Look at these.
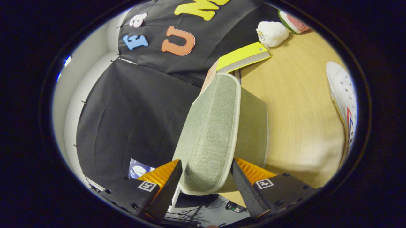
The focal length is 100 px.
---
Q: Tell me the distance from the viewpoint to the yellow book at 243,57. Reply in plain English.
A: About 14.2 inches from the camera.
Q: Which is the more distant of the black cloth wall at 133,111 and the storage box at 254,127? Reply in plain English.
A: My answer is the black cloth wall.
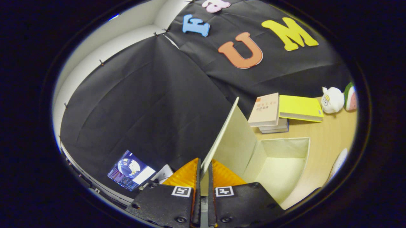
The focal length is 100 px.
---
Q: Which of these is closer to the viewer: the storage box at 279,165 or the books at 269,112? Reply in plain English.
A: The storage box, I think.
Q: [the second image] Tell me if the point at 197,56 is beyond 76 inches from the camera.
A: Nope
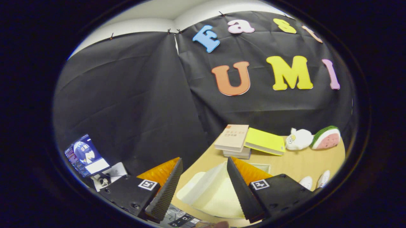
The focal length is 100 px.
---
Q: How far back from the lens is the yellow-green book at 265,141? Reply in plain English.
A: Roughly 19.7 inches from the viewpoint.
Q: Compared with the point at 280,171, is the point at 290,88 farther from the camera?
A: Yep
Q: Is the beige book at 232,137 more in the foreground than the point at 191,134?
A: Yep
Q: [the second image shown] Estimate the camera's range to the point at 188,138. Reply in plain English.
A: That's 36.3 inches.
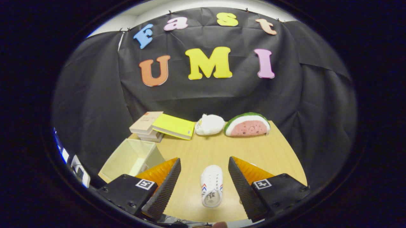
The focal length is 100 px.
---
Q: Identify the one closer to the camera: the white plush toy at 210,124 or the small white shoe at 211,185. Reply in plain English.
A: I'd say the small white shoe.
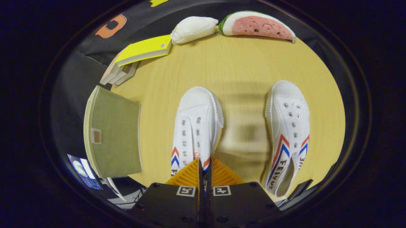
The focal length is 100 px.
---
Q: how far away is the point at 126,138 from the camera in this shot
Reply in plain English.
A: 9.1 inches or so.
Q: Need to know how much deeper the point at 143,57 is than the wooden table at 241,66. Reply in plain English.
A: It's 2.9 inches deeper.
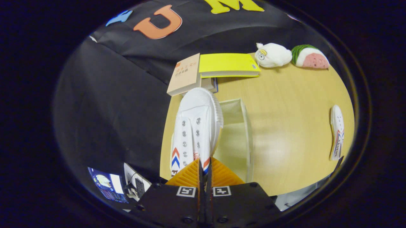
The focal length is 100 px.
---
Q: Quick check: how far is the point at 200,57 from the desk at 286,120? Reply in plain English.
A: My estimate is 19.7 inches.
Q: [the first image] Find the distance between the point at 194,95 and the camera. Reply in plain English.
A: Depth: 43.2 inches.
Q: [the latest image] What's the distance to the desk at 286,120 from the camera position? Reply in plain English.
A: 10.6 inches.
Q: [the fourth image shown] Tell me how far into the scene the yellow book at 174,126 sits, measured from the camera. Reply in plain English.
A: Maybe 25.3 inches.
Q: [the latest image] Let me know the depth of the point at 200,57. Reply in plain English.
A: Somewhere near 17.6 inches.
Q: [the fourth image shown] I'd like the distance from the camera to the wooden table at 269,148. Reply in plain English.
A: 17.3 inches or so.
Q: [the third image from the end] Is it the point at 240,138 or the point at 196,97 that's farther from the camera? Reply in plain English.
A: Looks like the point at 196,97.
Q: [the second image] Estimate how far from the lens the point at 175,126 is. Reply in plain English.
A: About 34.8 inches from the camera.
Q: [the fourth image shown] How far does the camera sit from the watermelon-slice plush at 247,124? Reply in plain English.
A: The depth is 22.1 inches.
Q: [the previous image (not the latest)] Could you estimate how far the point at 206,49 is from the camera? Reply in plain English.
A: Approximately 10.8 inches.
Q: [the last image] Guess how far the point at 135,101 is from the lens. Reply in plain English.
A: That's 29.8 inches.
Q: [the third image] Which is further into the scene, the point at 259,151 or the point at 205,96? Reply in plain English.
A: I think the point at 205,96.
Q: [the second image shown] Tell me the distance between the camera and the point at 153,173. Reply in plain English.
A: 24.1 inches, roughly.
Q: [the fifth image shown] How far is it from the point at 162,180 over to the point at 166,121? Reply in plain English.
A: Estimated: 7.7 inches.
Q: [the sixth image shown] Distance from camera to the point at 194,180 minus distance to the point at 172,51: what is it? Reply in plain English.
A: Depth difference is -20.5 inches.
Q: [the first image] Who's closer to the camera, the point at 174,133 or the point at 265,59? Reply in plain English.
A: The point at 265,59, it seems.
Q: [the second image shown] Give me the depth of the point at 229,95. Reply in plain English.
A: That's 41.5 inches.
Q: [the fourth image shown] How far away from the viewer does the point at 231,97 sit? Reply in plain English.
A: Close to 32.3 inches.
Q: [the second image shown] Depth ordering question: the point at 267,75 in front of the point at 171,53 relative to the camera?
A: Yep
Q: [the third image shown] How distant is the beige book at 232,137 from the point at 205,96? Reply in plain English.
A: Roughly 22.8 inches in a straight line.
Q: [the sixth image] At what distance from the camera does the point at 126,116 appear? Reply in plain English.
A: It's 27.3 inches away.
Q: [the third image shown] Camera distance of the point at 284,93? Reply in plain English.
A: Looks like 23.4 inches.
